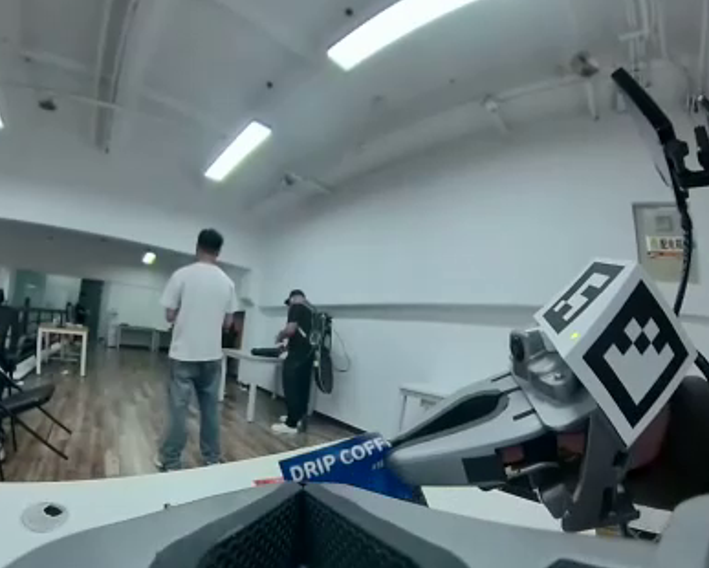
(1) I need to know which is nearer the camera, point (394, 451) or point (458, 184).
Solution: Point (394, 451).
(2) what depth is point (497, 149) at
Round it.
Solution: 247 cm.
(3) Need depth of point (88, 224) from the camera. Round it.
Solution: 270 cm.
